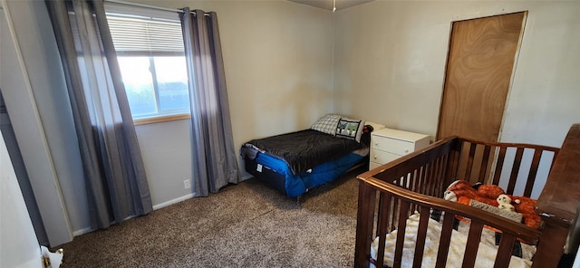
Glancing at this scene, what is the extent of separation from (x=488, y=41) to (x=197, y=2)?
2.90 metres

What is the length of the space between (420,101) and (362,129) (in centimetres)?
74

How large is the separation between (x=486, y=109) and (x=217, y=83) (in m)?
2.82

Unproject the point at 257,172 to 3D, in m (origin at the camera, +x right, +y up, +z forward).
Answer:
(-0.38, -0.45, 2.81)

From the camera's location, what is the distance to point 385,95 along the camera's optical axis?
3229 mm

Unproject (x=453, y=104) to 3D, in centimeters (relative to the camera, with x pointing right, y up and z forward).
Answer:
(184, 33, 268)

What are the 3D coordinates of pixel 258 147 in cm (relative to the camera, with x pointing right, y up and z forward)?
(-37, -15, 279)

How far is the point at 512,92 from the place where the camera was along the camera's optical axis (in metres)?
2.22

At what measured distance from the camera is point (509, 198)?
5.27ft

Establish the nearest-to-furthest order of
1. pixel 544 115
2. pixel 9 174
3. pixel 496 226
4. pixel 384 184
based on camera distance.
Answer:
pixel 9 174 < pixel 496 226 < pixel 384 184 < pixel 544 115

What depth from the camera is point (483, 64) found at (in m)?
2.40

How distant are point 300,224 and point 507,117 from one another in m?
2.24

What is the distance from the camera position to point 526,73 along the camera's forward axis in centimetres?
212

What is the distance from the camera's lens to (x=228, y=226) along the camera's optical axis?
219cm

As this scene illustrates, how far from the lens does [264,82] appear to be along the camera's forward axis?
121 inches

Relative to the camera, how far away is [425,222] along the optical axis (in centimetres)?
103

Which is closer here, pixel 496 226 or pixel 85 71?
pixel 496 226

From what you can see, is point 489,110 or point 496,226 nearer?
point 496,226

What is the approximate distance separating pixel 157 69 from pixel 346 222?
7.63 ft

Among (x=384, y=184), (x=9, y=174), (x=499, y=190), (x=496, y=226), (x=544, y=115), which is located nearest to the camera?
(x=9, y=174)

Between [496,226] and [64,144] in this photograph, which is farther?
[64,144]

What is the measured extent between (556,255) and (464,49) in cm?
240

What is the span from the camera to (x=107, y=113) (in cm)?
202
